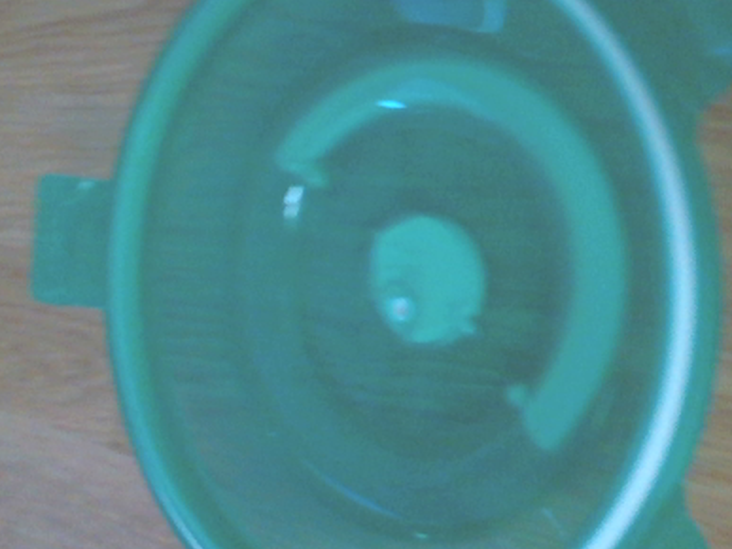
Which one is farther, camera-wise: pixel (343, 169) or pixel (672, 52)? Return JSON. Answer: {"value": "pixel (343, 169)"}
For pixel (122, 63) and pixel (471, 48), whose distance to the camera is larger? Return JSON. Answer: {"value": "pixel (122, 63)"}
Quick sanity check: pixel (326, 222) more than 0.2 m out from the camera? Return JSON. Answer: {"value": true}
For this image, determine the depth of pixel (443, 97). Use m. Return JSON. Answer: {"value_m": 0.255}
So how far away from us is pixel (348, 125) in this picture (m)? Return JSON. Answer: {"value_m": 0.271}
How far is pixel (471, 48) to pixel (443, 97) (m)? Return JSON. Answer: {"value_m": 0.013}
